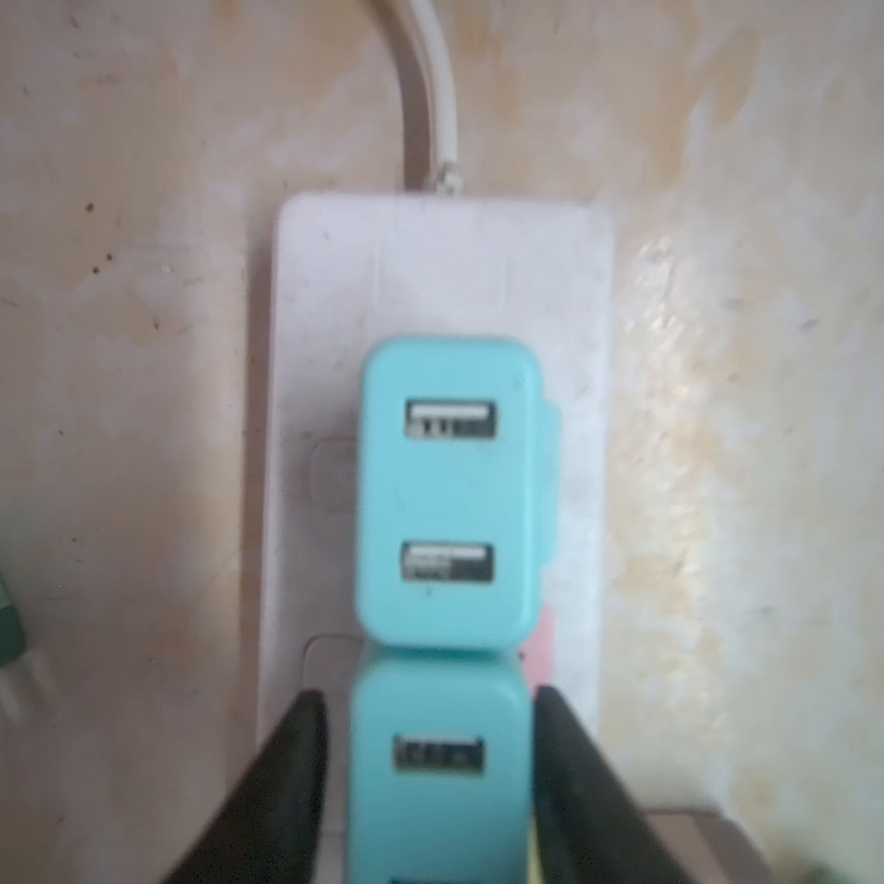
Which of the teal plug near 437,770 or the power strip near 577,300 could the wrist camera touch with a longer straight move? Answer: the power strip
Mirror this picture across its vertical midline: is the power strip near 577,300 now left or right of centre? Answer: left
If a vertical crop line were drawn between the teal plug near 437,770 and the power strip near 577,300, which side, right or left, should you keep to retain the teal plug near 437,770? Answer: left
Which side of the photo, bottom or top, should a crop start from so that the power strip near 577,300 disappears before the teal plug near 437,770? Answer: top
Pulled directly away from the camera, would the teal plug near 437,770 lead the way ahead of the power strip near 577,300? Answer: no
